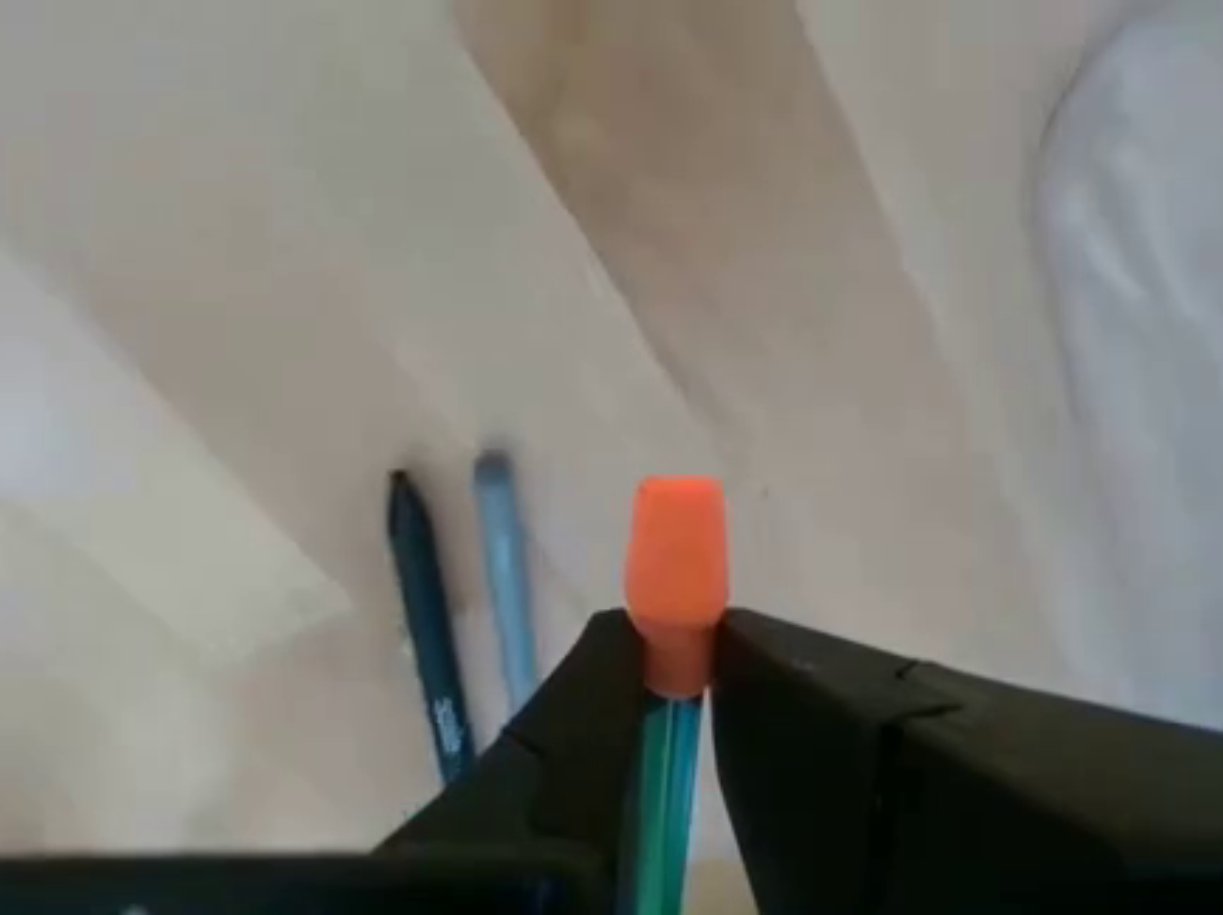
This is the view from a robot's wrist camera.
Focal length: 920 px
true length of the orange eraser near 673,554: 2 centimeters
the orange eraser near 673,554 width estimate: 1 centimeter
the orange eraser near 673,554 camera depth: 10 centimeters
